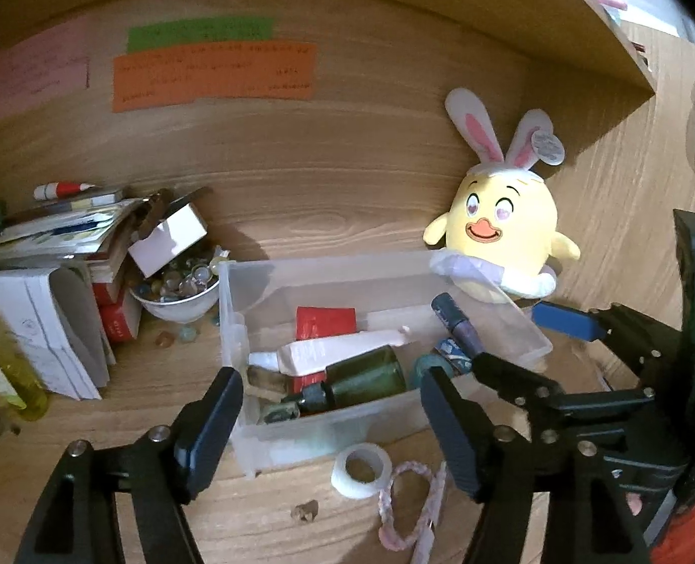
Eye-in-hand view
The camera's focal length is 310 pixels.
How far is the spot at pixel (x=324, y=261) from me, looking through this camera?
0.282 m
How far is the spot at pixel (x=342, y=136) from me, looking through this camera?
0.326 m
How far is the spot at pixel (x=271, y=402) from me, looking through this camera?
0.218 m
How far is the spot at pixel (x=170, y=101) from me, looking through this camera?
0.229 m
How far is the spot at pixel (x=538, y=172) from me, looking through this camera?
0.370 m
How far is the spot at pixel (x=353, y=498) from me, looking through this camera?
0.177 m
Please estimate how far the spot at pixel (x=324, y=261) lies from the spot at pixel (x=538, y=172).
0.344 m
